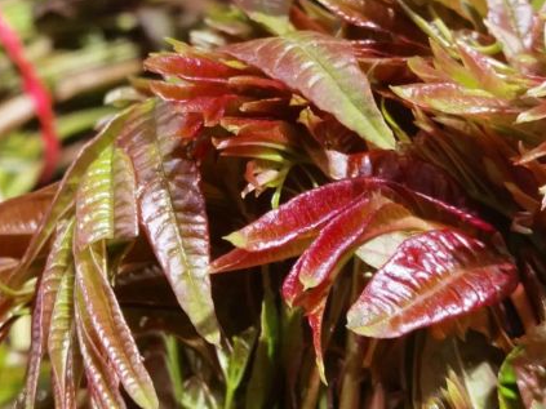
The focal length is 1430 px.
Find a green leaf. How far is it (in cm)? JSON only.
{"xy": [173, 207], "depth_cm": 36.2}
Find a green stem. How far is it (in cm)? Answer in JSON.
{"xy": [174, 365], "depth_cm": 39.1}
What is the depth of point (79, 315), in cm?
35.8
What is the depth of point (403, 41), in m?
0.390
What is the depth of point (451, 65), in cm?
36.6
